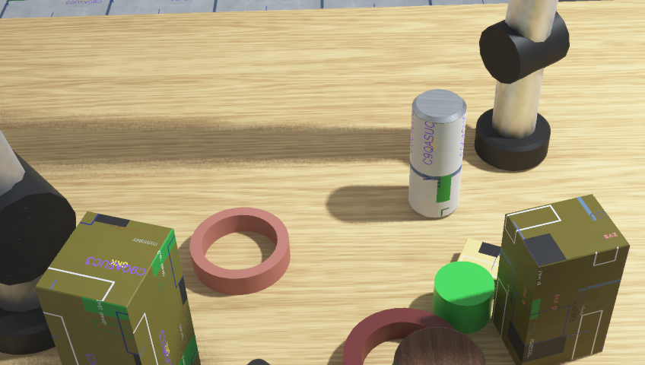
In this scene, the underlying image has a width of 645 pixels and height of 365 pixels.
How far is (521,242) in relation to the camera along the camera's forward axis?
0.772 meters

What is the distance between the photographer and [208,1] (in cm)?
262.1

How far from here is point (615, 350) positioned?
85.7 cm

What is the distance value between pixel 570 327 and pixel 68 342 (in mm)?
419

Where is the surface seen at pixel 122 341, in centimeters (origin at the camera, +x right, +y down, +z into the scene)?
(-14.1, 11.2, 66.7)

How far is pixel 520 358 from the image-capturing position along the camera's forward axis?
832mm

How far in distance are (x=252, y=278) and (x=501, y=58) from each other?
33.4 cm

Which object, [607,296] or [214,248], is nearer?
[607,296]

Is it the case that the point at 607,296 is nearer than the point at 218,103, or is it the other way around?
the point at 607,296

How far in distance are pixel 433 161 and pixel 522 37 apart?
152 millimetres

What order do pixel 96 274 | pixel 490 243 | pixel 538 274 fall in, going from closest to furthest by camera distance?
pixel 96 274, pixel 538 274, pixel 490 243

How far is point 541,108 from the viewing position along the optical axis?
3.679 ft

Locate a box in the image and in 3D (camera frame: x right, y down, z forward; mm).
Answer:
(557, 280), at (191, 80, 767)

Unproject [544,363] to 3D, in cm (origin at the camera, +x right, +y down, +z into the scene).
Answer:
(19.8, 16.1, 84.1)

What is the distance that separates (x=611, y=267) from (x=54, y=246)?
0.474 m

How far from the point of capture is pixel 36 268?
2.709ft

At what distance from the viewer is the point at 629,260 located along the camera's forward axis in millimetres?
937

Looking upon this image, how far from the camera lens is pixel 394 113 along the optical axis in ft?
3.687

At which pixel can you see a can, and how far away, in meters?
(436, 152), 0.926 meters

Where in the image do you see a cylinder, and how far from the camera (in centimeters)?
(463,296), 85.9 centimeters
